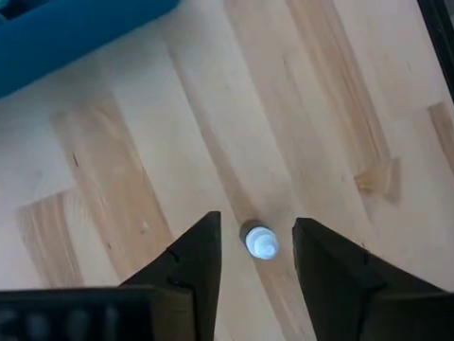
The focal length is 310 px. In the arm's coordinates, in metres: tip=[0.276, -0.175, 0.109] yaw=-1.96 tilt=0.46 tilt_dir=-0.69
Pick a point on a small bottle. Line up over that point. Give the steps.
Small bottle: pixel (259, 238)
Going straight down, the gripper lands at: (227, 214)
Error right in the image ≈ 0.013 m
Error up in the image ≈ -0.012 m
Image right, in the arm's axes = (cos(yaw), sin(yaw)) = (cos(-1.96), sin(-1.96)) = (-0.379, -0.925)
Image up, in the arm's axes = (-sin(yaw), cos(yaw)) = (0.925, -0.379)
Move = error right × image right + error up × image up = 0.013 × (-0.379, -0.925) + (-0.012) × (0.925, -0.379) = (-0.016, -0.007) m
Target = tip + move = (0.276, -0.175) + (-0.016, -0.007) = (0.260, -0.182) m
Distance to move = √((-0.016)² + (-0.007)²) = 0.017 m
Lined up before moving (within 0.02 m)? 0.017 < 0.02, so yes
